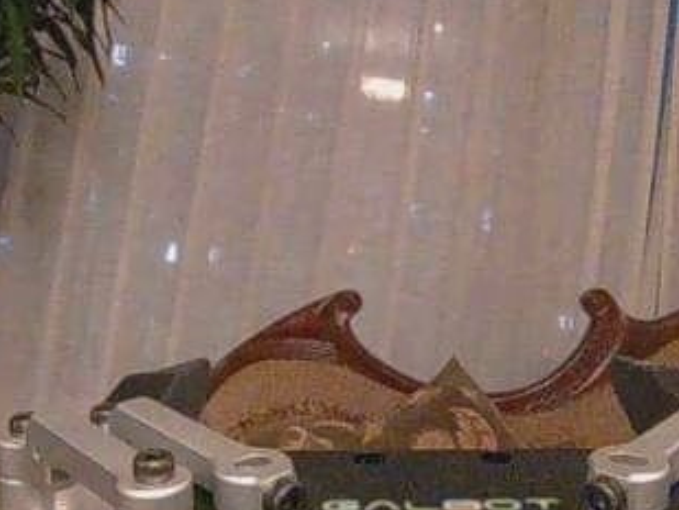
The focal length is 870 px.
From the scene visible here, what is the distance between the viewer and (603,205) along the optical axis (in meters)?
2.565

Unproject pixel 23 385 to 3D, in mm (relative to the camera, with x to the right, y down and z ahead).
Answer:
(-914, 373, 2575)

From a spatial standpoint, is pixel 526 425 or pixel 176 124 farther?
pixel 176 124

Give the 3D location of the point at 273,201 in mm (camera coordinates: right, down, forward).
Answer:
(-194, -163, 2571)

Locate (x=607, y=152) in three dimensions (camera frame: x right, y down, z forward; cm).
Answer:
(80.5, -30.8, 256.1)

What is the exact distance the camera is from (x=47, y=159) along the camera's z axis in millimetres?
2569

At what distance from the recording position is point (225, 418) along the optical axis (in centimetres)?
186.4

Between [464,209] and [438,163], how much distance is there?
0.518 ft

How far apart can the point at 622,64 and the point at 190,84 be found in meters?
1.307

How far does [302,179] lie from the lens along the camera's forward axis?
2.568 m

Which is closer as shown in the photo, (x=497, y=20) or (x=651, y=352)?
(x=651, y=352)

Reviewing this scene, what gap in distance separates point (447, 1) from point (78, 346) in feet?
4.901

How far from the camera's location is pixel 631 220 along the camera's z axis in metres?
2.569

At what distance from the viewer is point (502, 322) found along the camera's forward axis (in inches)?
101.64

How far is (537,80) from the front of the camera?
2.554 m

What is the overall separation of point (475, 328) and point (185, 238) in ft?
2.939

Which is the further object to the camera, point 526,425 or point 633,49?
point 633,49

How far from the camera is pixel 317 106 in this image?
256.1 centimetres

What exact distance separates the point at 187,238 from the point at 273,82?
1.728ft

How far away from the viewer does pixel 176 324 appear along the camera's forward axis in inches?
101.63

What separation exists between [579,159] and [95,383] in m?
1.553
